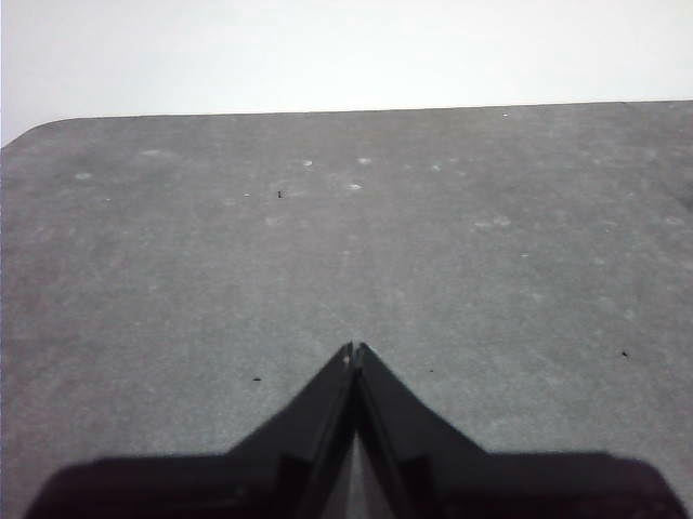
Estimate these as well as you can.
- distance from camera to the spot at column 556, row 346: 305 millimeters
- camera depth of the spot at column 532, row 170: 543 millimeters
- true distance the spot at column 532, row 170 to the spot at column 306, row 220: 264 millimeters
